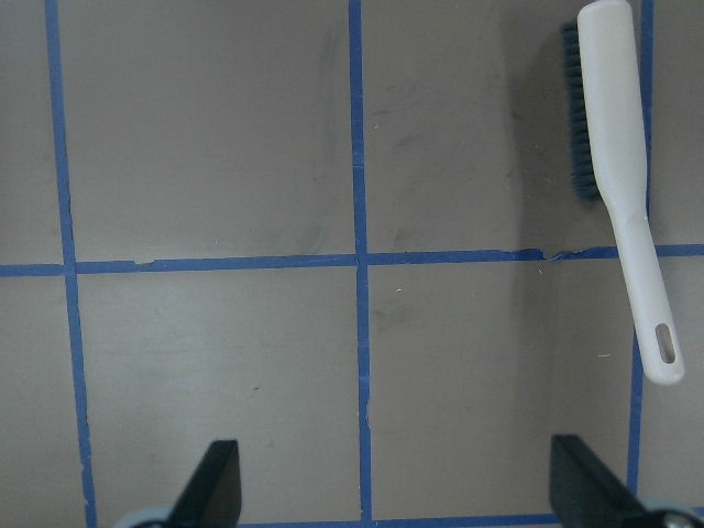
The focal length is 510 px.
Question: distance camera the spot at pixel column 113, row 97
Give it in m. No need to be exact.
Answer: 0.41 metres.

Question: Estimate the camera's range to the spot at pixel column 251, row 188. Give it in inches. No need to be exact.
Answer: 17 inches.

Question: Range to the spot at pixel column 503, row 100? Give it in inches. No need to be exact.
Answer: 16 inches.

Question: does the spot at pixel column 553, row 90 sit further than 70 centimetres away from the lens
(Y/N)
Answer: N.

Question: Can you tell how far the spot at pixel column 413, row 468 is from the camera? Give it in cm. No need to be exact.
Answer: 45 centimetres.

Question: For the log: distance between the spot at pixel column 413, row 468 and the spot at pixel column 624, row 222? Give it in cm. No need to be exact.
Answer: 27 centimetres.

